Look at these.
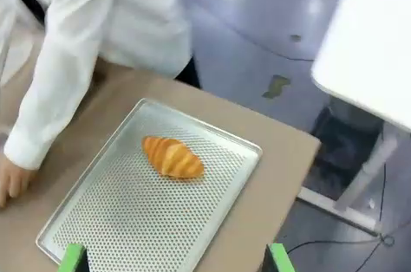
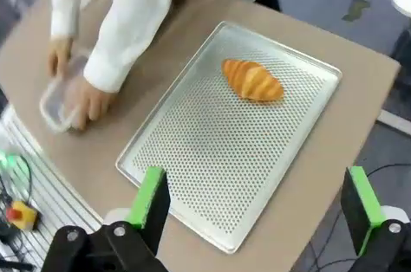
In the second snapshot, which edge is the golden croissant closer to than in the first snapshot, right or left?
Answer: right
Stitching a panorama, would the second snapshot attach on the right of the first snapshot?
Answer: no
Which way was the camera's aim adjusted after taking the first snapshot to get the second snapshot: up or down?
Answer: down
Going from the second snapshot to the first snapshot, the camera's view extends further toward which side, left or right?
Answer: right
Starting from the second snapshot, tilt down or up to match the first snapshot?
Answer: up
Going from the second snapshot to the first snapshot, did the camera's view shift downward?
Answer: no
